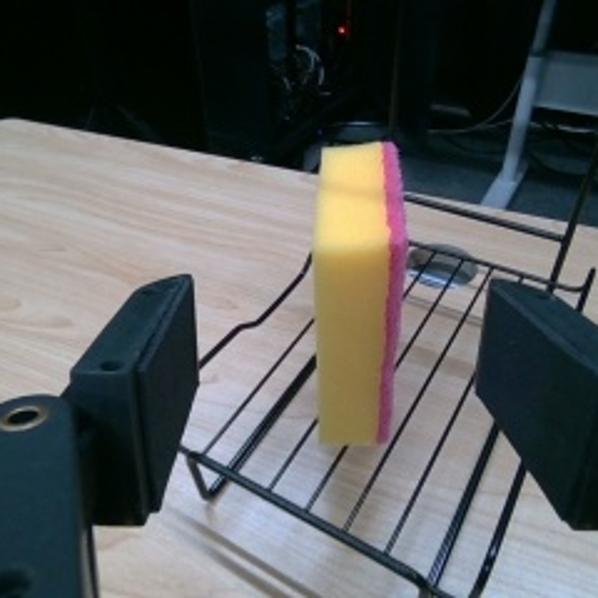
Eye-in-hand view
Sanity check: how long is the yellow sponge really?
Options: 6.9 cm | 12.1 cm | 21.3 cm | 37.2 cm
12.1 cm
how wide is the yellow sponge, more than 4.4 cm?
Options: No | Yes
No
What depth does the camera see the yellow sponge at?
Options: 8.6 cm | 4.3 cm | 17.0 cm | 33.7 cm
17.0 cm
